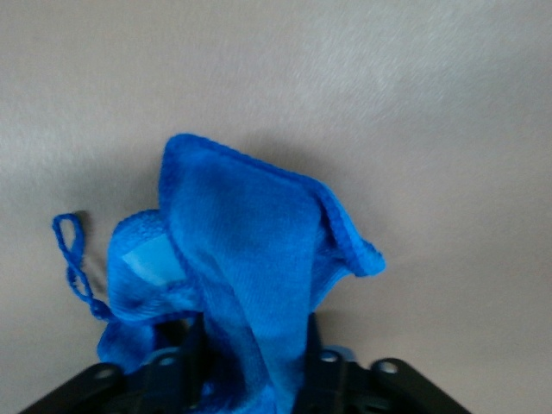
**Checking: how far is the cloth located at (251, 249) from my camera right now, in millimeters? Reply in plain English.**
It's roughly 109 millimetres from the lens.

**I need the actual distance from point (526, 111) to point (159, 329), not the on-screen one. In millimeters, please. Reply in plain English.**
~175 millimetres

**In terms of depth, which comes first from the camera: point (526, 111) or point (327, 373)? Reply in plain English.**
point (327, 373)

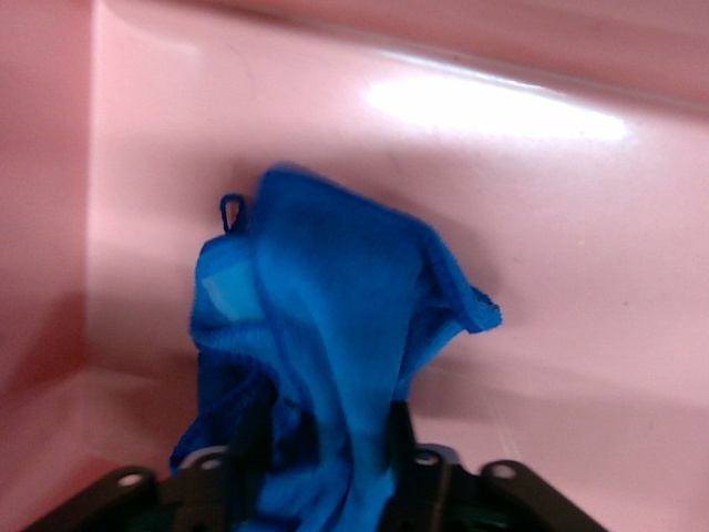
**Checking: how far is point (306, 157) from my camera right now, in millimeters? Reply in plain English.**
It's roughly 160 millimetres from the lens.

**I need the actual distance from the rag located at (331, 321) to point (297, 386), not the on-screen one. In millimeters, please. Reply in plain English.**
~30 millimetres

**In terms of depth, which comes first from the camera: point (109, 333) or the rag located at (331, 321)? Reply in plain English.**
the rag located at (331, 321)

